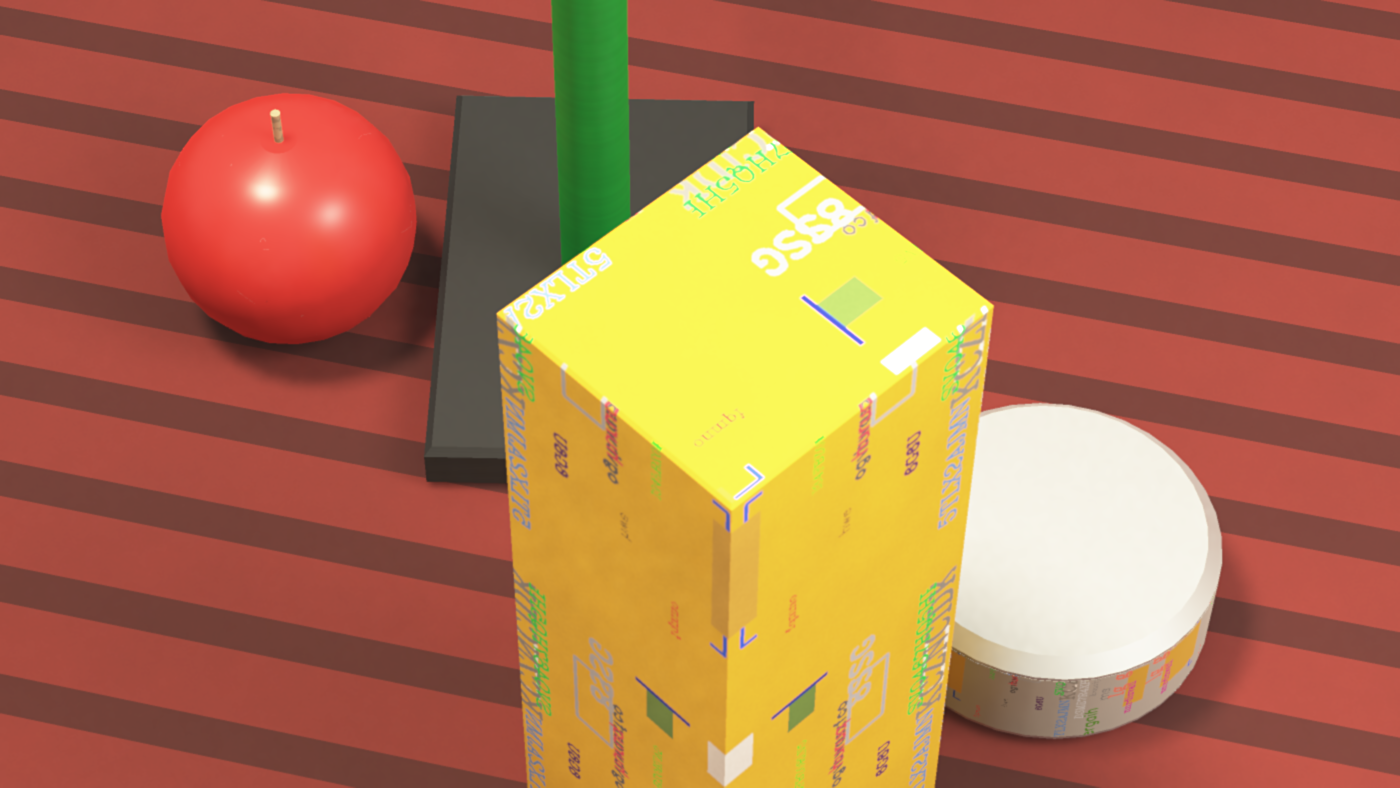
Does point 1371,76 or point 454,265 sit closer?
point 454,265

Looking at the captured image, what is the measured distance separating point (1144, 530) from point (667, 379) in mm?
216

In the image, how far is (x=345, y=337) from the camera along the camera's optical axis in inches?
35.14

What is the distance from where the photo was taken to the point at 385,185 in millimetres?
859

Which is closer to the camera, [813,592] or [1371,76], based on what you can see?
[813,592]

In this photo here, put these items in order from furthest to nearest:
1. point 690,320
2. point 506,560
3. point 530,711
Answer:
1. point 506,560
2. point 530,711
3. point 690,320

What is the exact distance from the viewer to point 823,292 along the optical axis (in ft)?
2.125

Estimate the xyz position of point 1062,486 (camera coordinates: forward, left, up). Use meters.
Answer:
(0.819, -0.091, -0.023)

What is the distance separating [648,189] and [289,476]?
131 mm

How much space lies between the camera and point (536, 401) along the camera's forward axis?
65.4cm

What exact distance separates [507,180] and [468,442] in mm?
92

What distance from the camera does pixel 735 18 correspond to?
96.9 cm

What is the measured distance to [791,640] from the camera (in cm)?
67.3

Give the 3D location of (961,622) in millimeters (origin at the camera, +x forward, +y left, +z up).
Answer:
(794, -64, -56)

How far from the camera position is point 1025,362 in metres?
0.889

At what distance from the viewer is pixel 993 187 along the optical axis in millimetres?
928

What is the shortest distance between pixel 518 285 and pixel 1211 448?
19.2cm
